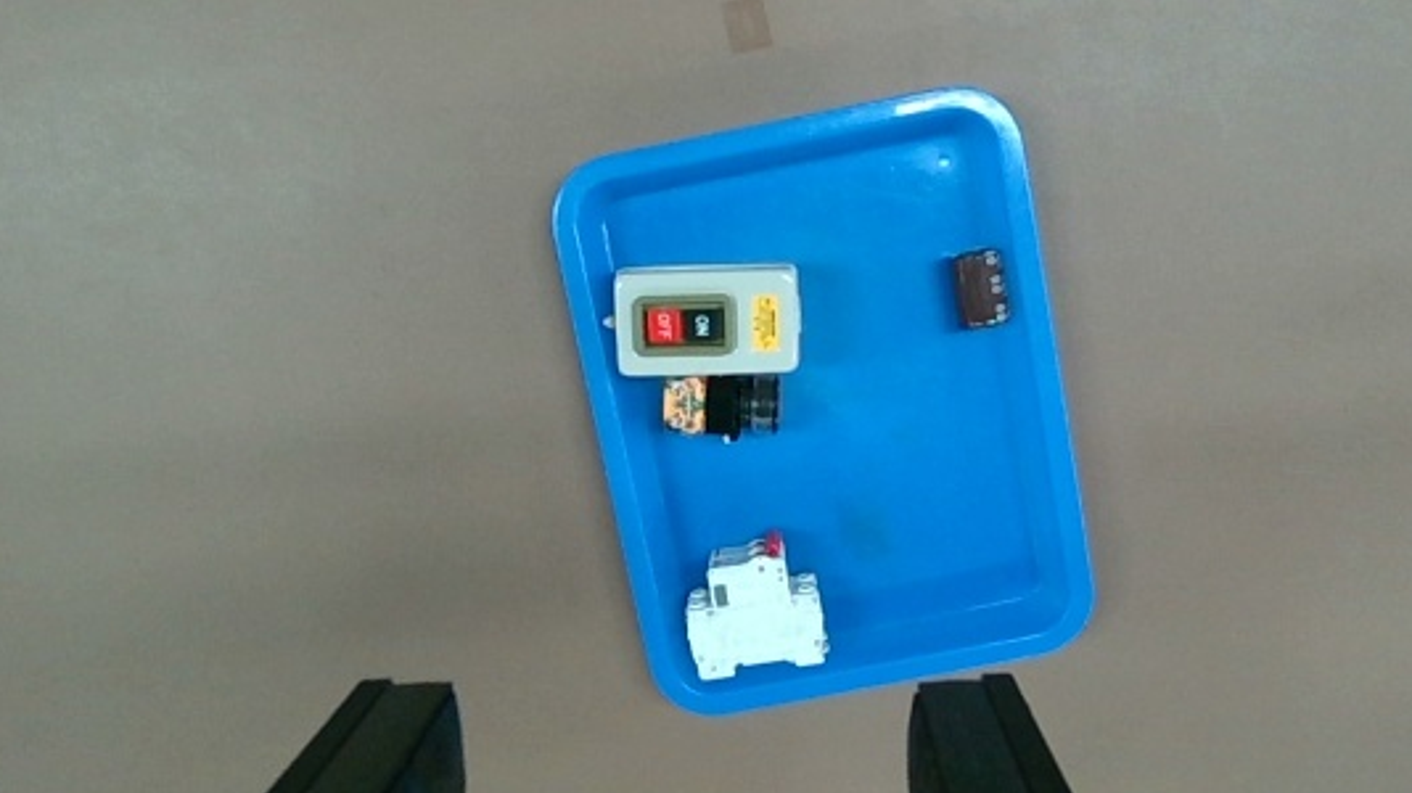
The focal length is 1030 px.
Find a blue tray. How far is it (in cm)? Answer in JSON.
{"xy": [916, 482], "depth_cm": 61.6}
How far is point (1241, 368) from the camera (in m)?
0.608
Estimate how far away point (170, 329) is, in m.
0.608
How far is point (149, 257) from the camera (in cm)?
60.2
